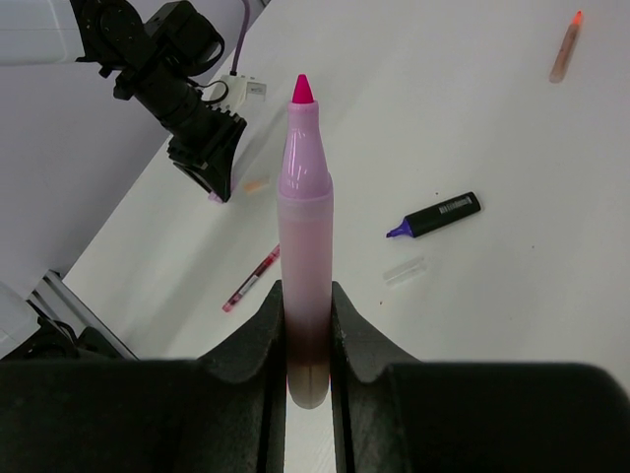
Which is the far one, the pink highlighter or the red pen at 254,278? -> I'd go with the red pen.
